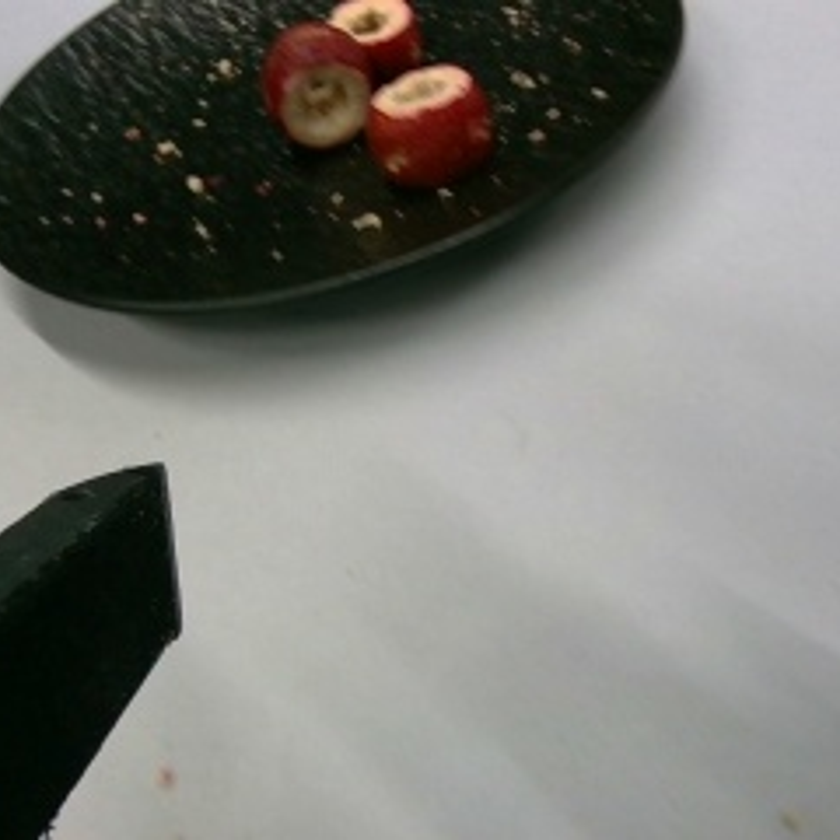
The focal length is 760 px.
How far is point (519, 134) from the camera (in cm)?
19.4
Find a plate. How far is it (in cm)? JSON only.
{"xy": [148, 204], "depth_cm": 20.8}
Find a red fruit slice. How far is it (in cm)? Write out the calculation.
Position in the image: (428, 131)
Edge pixels: (377, 153), (483, 100)
Span in pixels = sqrt((483 - 377)^2 + (153 - 100)^2) = 119 px
Physical span ≈ 2.8 cm
Depth = focal length * physical span / span in pixels = 760 * 2.8 / 119 = 17.9 cm
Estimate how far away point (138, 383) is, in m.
0.184
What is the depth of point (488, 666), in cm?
12.8
